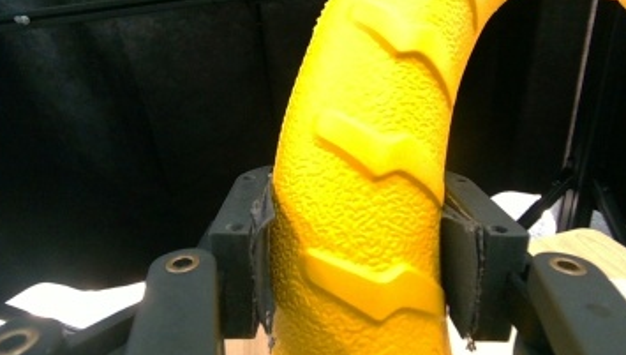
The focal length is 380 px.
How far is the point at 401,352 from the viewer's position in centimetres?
8.0

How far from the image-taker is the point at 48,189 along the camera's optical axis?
3.753 ft

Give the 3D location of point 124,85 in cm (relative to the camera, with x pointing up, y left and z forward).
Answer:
(24.6, 50.5, 103.0)

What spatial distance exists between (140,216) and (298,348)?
125.3 centimetres

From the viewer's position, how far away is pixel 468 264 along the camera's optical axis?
7.8 cm

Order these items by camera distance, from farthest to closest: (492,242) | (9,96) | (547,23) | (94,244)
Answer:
(94,244)
(547,23)
(9,96)
(492,242)

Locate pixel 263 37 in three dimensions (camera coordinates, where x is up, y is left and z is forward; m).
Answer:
(0.388, 0.137, 1.066)

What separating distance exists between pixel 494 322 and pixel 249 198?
0.192 ft

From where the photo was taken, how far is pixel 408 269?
0.258 ft

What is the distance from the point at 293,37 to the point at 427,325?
1093mm

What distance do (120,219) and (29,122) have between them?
36.7cm

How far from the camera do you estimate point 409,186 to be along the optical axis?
80mm

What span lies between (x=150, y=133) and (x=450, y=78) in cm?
113.6

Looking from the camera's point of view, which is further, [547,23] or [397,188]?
[547,23]

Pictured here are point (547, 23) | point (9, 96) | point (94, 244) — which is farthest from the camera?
point (94, 244)

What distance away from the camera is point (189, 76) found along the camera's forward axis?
1.06 metres

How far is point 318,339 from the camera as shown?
0.08m

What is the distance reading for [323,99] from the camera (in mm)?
83

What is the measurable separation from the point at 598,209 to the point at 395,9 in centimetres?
151.3

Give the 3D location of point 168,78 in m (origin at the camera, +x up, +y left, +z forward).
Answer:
(0.269, 0.393, 1.045)

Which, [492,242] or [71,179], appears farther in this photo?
[71,179]

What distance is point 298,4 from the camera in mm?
1045

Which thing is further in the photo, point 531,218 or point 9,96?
point 531,218
